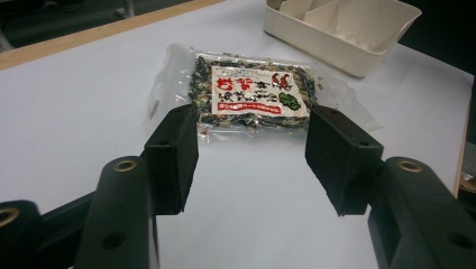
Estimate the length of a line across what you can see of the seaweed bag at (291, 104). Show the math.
Physical span: about 28.8 cm
Edges: (154, 85), (370, 115)
Span in the image = sqrt((370 - 154)^2 + (115 - 85)^2) = 218 px
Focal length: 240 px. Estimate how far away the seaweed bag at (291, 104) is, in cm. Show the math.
Distance = focal length * physical span / span in the image = 240 * 28.8 / 218 = 31.7 cm
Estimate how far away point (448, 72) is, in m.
0.473
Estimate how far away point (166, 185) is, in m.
0.080
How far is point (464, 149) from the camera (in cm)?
32.8
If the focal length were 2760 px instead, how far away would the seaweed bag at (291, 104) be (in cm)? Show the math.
Distance = focal length * physical span / span in the image = 2760 * 28.8 / 218 = 364.6 cm
